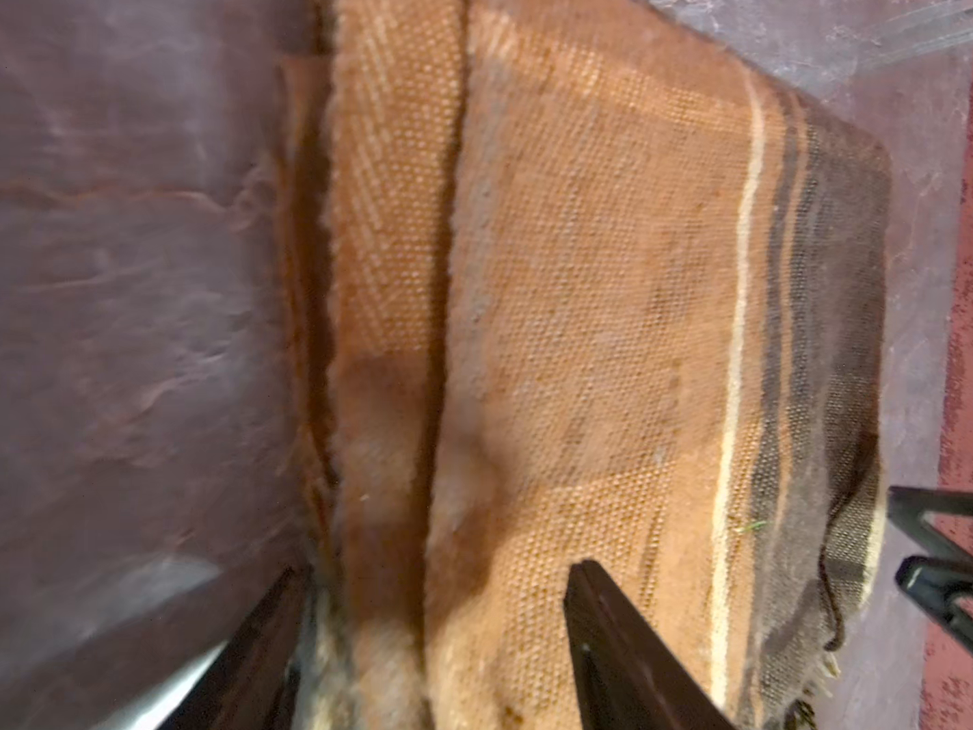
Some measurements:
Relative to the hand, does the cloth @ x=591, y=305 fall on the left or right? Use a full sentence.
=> For alignment with the cloth @ x=591, y=305, the direction of travel is right.
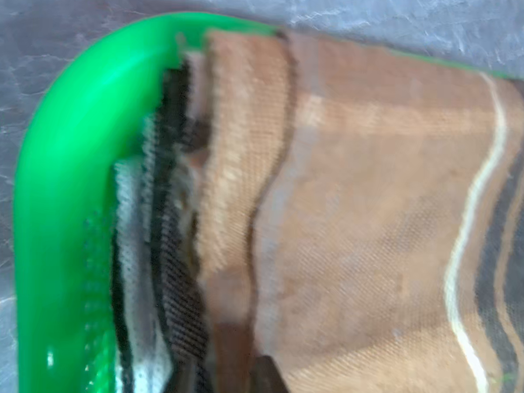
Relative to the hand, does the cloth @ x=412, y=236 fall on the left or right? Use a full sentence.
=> For alignment with the cloth @ x=412, y=236, the direction of travel is right.
